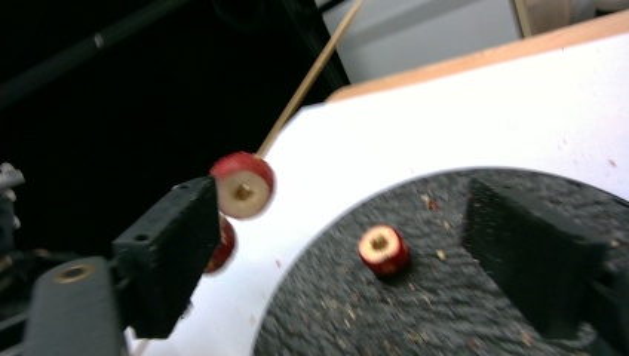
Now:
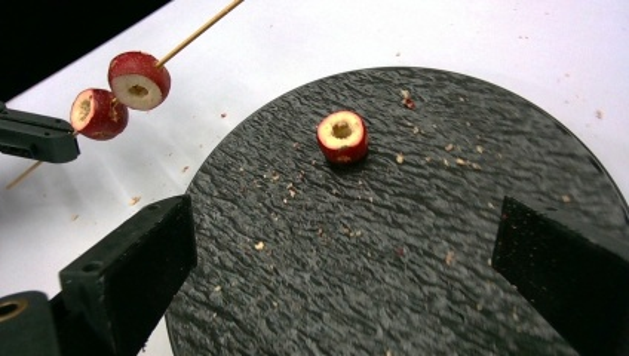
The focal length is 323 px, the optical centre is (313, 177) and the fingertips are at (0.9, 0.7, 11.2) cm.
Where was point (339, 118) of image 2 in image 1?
[374, 233]
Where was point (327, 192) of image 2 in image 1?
[383, 303]
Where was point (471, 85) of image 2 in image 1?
[478, 174]
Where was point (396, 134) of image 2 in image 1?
[430, 233]
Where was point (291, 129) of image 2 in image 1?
[337, 256]
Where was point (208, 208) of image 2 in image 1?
[278, 349]
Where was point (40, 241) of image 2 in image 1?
out of view
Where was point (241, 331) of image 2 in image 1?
out of view
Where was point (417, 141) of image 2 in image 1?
[451, 233]
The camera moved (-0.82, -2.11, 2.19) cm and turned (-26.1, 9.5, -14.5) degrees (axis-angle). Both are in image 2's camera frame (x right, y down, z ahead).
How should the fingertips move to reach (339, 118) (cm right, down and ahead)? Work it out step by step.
In image 1: (374, 233)
Lens distortion: small
Without the rotation = (374, 233) rotated by (26.1, -9.5, 14.5) degrees = (323, 91)
Parallax in y = 91 - 118 = -27 px
Pixels from centre = 91 - 177 = -86 px
Depth = (focal length * move down - pixels from centre * move ahead) / parallax = (323 * (-2.11) - (-86) * 2.19) / (-27) = (-681.53 - (-188.34)) / (-27) = -493.19 / (-27) = 18.3 cm
Right of the camera = (x - centre x) * depth / focal length = (339 - 313) * 18.3 / 323 = 1.5 cm
Down from the camera = (y - centre y) * depth / focal length = (118 - 177) * 18.3 / 323 = -3.3 cm
Offset = (right, down, depth) - fingertips = (1.5, -3.3, 18.3) - (0.9, 0.7, 11.2) = (0.6, -4.0, 7.1) cm
Would closing now pinch that exact spot? no
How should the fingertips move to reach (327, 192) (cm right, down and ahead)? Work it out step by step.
In image 1: (383, 303)
Lens distortion: small
Without the rotation = (383, 303) rotated by (26.1, -9.5, 14.5) degrees = (312, 156)
Parallax in y = 156 - 192 = -36 px
Pixels from centre = 156 - 177 = -21 px
Depth = (focal length * move down - pixels from centre * move ahead) / parallax = (323 * (-2.11) - (-21) * 2.19) / (-36) = (-681.53 - (-45.99)) / (-36) = -635.54 / (-36) = 17.7 cm
Right of the camera = (x - centre x) * depth / focal length = (327 - 313) * 17.7 / 323 = 0.8 cm
Down from the camera = (y - centre y) * depth / focal length = (192 - 177) * 17.7 / 323 = 0.8 cm
Offset = (right, down, depth) - fingertips = (0.8, 0.8, 17.7) - (0.9, 0.7, 11.2) = (-0.1, 0.1, 6.5) cm
Would closing now pinch that exact spot? no
